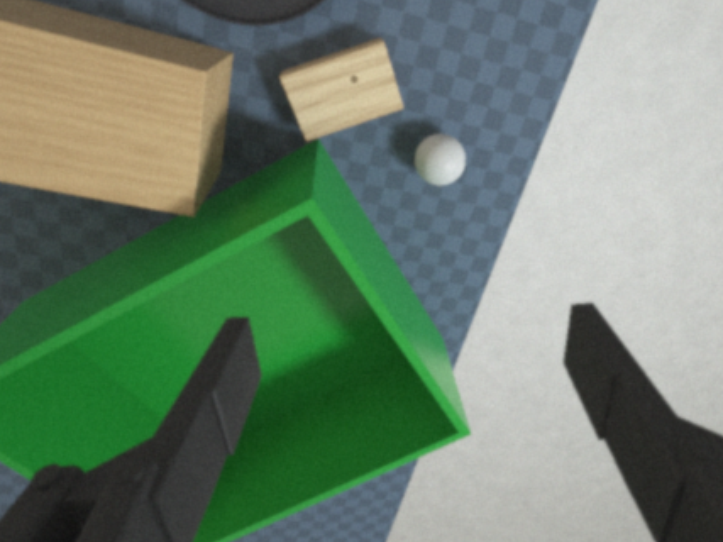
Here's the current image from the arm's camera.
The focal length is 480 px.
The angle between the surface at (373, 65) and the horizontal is 0 degrees.
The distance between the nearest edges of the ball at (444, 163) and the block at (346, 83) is 3.2 cm.
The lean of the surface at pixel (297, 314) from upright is 90 degrees.
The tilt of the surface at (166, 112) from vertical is 90 degrees.
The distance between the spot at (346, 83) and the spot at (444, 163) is 9.1 cm.
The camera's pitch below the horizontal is 58 degrees.
